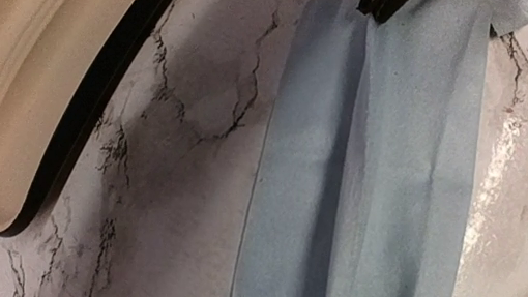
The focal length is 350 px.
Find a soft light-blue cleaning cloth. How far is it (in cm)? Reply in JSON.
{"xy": [350, 250], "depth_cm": 10.8}
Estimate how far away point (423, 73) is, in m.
0.115
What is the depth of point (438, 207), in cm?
10.9
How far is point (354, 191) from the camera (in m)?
0.111
